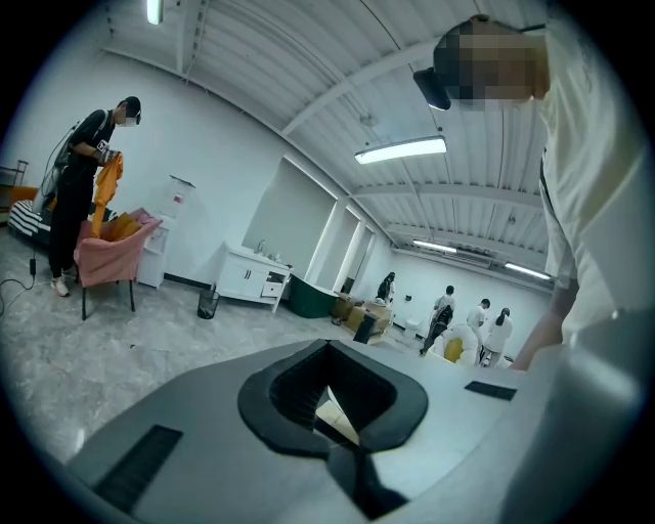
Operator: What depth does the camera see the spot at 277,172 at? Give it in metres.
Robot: 2.381 m
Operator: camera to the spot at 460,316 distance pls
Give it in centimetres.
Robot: 354.3 cm
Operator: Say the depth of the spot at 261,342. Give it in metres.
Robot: 1.544 m
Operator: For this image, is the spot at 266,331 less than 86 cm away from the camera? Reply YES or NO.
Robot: NO
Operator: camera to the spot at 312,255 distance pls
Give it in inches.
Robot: 133.7 in
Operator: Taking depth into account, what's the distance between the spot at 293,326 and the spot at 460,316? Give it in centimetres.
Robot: 459.3 cm
